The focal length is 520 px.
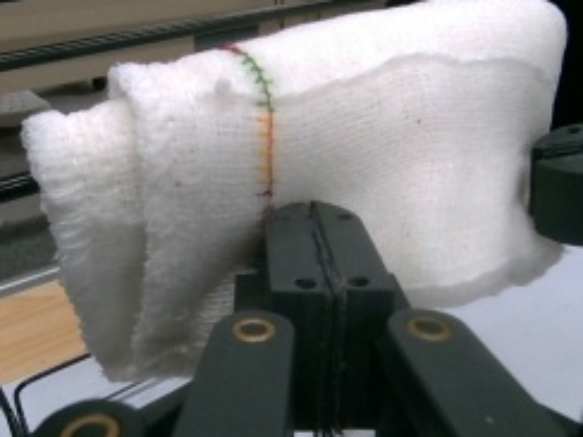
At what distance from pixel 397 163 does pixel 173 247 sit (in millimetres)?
62

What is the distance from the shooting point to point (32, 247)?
4.131 ft

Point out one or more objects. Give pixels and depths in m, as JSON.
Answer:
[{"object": "cloth", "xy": [366, 134], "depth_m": 0.123}]

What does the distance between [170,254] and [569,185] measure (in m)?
0.09

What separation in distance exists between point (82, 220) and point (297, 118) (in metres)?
0.05

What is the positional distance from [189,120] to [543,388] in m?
0.38

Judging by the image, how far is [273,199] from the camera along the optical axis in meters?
0.11

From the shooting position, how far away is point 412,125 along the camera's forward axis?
0.14m

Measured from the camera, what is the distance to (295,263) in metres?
0.08

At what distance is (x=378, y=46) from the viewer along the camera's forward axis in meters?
0.13

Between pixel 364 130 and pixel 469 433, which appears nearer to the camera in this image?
pixel 469 433

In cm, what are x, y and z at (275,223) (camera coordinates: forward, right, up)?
(10.1, -0.3, -0.1)

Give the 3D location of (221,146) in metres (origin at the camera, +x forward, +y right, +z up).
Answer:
(0.112, -0.016, 0.016)

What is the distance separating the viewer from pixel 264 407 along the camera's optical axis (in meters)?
0.05

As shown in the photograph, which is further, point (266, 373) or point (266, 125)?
point (266, 125)

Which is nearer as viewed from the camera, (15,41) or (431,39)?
(431,39)

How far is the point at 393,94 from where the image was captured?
131 mm

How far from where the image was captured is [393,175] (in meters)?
0.13
